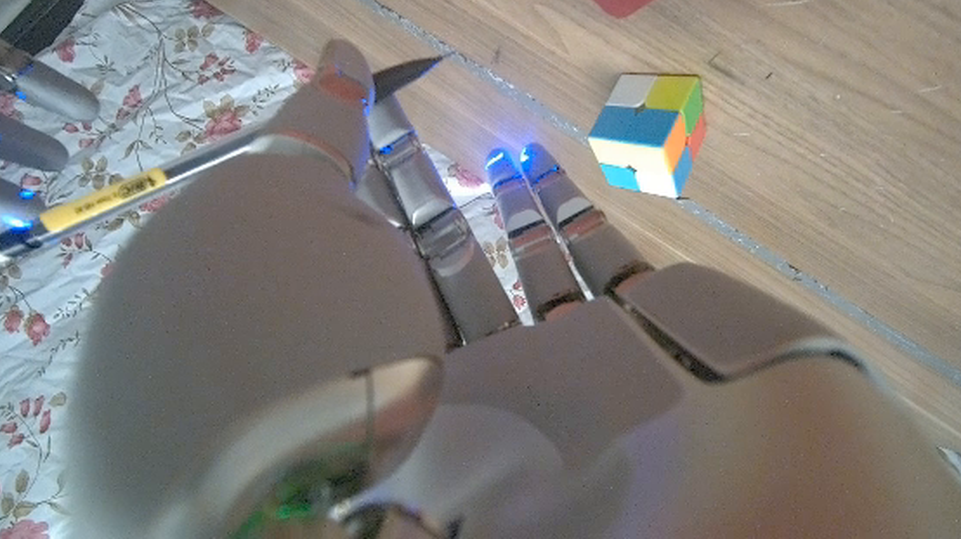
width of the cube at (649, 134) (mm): 66
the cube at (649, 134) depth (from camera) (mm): 223
